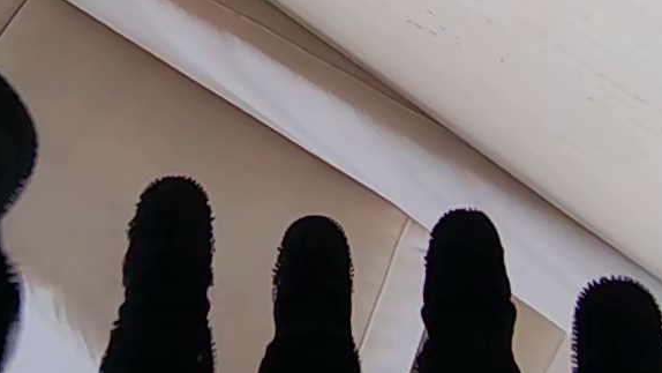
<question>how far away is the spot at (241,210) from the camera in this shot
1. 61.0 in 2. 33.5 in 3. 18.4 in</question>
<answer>3.</answer>
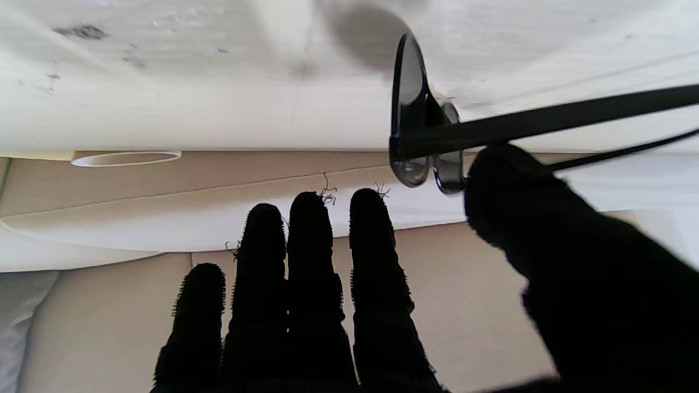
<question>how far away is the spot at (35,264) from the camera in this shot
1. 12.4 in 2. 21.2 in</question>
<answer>1.</answer>
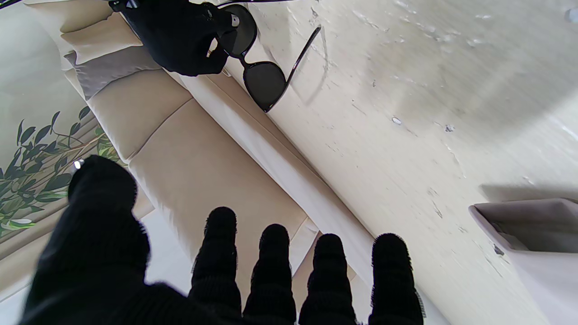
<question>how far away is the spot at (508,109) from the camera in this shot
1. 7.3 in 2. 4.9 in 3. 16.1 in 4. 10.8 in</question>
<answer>2.</answer>
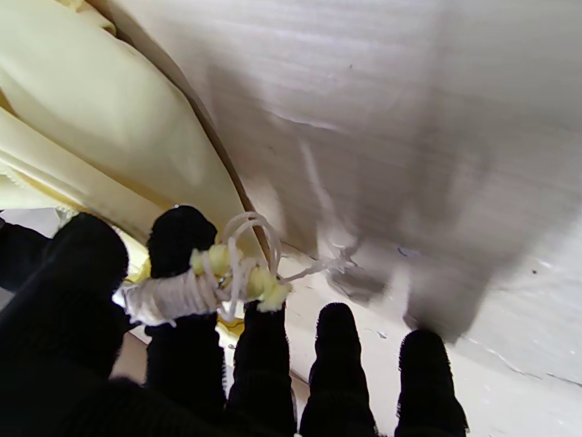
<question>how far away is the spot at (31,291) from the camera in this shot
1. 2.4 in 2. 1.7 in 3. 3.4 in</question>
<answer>1.</answer>
